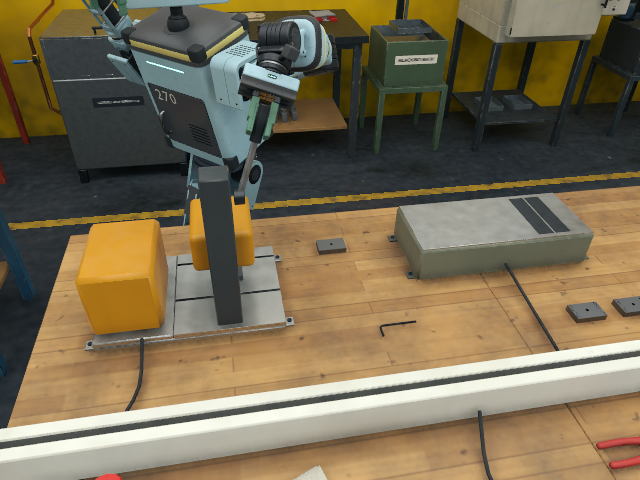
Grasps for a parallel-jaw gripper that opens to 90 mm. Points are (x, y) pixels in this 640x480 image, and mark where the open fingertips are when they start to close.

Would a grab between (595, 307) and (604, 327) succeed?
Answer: No

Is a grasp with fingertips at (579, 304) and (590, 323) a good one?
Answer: Yes

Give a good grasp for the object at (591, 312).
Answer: [[577, 301], [596, 326]]

